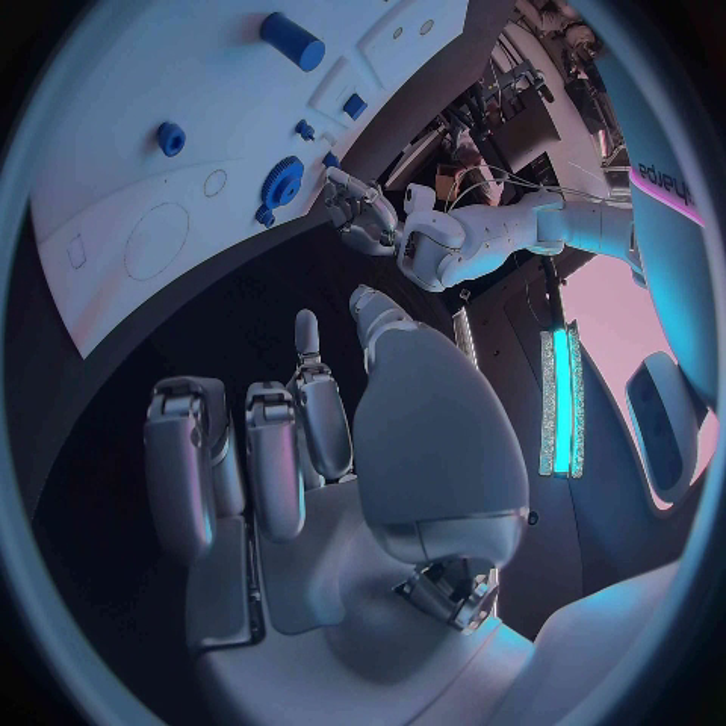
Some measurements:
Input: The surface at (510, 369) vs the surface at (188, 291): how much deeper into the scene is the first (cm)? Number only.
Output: 130.0
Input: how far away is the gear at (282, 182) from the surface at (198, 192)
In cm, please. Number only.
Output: 10.4
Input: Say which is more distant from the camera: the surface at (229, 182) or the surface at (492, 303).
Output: surface at (492, 303)
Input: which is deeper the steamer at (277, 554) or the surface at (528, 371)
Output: no steamer in this image
